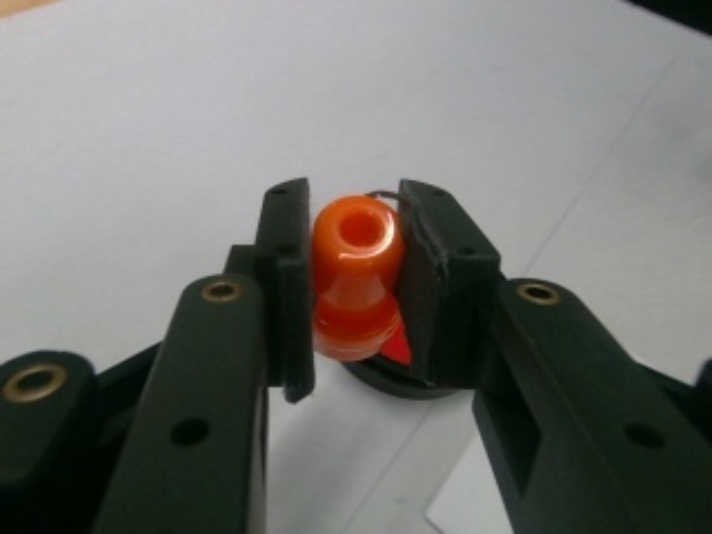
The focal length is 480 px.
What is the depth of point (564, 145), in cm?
27.0
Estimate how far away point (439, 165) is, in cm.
24.3
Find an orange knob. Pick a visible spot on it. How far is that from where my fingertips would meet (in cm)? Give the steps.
Where the fingertips would meet: at (341, 246), depth ~ 10.8 cm
Orange knob: at (357, 250), depth ~ 10.0 cm
Ahead = object depth - fingertip depth = 10.0 - 10.8 = -0.8 cm
Right of the fingertips ~ 0.3 cm
Down from the fingertips ~ 0.1 cm
Straight-line distance = sqrt(ahead**2 + right**2 + down**2) = sqrt((-0.8)**2 + 0.3**2 + 0.1**2) = 0.9 cm
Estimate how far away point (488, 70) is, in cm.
30.7
